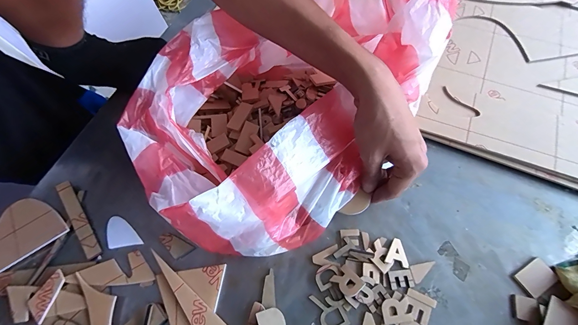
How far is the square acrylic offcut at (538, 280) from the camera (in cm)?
30.3
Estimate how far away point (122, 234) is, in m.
0.337
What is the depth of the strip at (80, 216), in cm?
34.7
